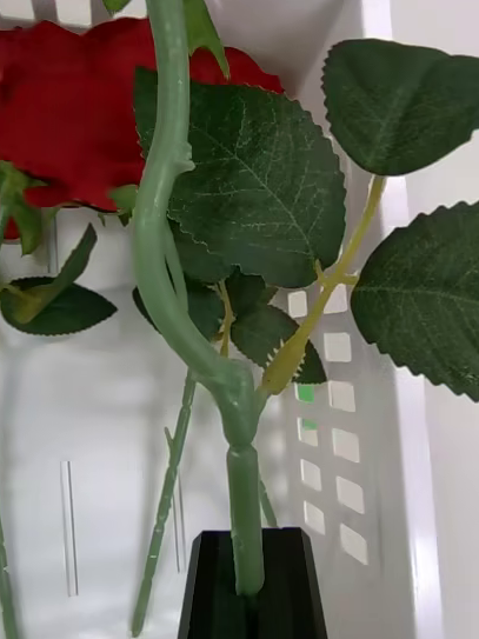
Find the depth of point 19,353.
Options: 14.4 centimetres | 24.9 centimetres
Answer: 24.9 centimetres
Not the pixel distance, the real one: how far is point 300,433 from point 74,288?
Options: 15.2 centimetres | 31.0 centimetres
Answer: 15.2 centimetres
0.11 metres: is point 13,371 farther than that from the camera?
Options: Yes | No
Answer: Yes
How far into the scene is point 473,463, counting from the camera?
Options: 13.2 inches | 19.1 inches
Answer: 13.2 inches
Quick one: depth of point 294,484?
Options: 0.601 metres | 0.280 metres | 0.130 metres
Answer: 0.280 metres
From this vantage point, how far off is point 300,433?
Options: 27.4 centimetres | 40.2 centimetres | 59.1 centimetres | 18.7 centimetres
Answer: 27.4 centimetres
